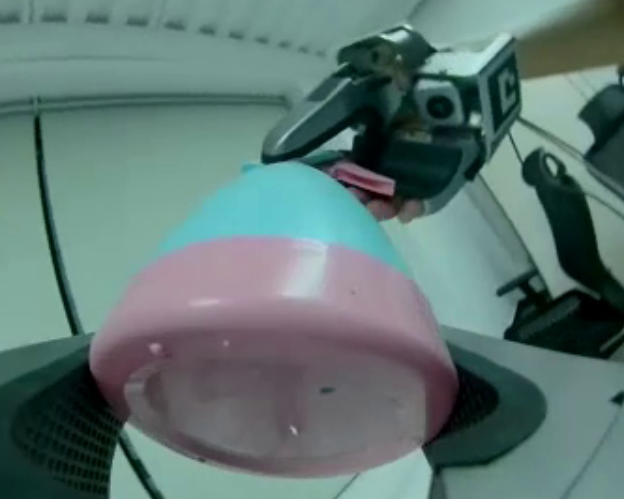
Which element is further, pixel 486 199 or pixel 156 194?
pixel 486 199

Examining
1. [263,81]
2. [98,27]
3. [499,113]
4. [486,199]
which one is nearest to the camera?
[499,113]

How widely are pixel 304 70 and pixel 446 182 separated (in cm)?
229.7

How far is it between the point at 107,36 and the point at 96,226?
1.064 metres

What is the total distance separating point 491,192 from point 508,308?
37.52 inches

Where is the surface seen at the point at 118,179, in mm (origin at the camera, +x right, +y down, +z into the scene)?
(-859, -290, 1052)

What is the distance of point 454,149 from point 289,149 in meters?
0.126

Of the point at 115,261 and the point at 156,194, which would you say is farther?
the point at 156,194

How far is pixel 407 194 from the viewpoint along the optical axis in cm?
21.4

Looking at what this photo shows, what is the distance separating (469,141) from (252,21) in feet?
6.690

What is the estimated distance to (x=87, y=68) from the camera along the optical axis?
3.026 ft

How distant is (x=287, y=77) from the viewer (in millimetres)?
1857

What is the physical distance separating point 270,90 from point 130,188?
52.77 inches

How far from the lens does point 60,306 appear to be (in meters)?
0.759

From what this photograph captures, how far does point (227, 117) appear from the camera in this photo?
5.316 ft

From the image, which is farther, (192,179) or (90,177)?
(192,179)

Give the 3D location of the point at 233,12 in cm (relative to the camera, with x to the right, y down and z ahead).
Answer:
(-45.6, -151.3, 136.5)

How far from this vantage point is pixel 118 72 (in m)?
1.051

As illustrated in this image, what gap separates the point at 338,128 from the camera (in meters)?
0.191

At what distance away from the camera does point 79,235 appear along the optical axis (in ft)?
2.873

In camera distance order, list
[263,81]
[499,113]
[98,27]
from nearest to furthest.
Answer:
[499,113], [98,27], [263,81]

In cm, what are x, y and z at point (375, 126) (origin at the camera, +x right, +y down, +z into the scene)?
(5.3, -9.6, 21.3)

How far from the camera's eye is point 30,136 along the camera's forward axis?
0.828 m
